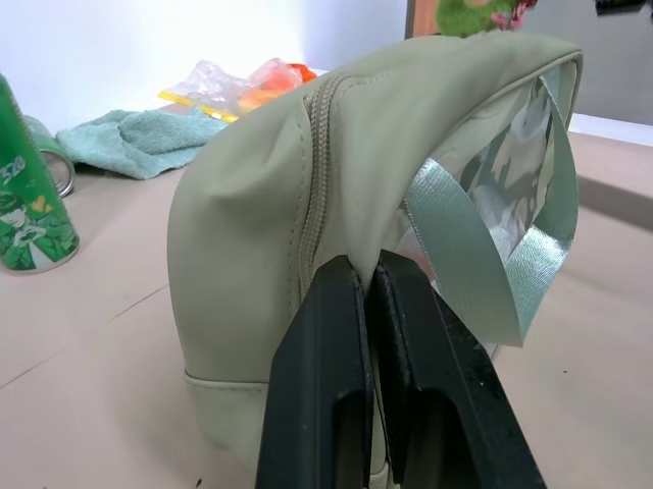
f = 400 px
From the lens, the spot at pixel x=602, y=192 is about 38.9 centimeters away.
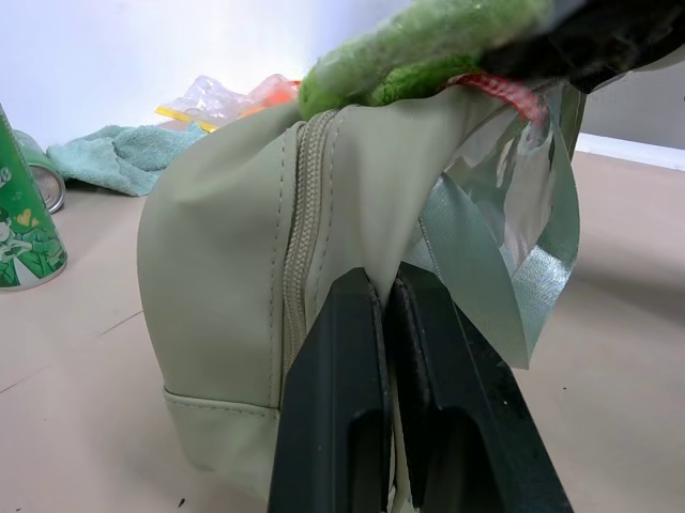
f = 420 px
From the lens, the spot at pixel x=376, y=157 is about 9.9 centimeters away.
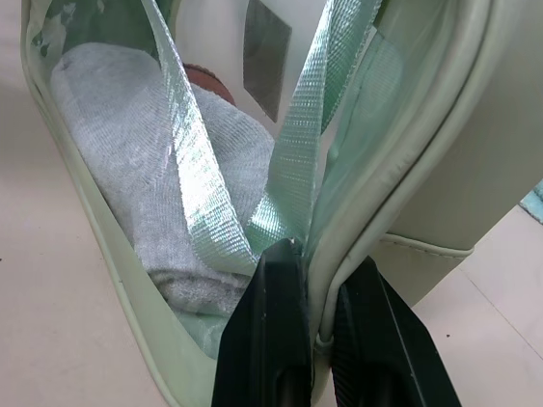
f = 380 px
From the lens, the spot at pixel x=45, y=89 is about 19.9 centimeters away.
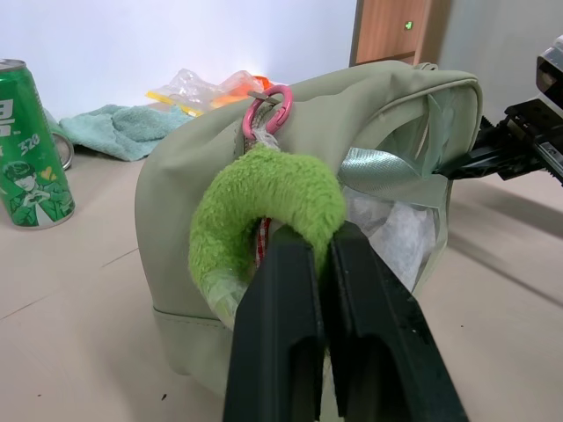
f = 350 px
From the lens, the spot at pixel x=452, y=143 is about 26.9 centimeters away.
